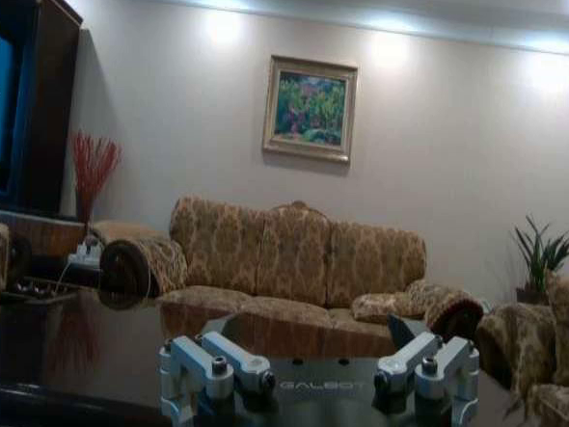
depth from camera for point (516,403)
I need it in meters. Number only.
0.928
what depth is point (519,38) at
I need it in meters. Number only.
2.783
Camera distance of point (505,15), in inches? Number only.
109.6
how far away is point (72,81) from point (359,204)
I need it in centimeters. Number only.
276.3
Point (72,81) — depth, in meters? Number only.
2.966
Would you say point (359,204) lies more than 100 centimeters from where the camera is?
Yes.
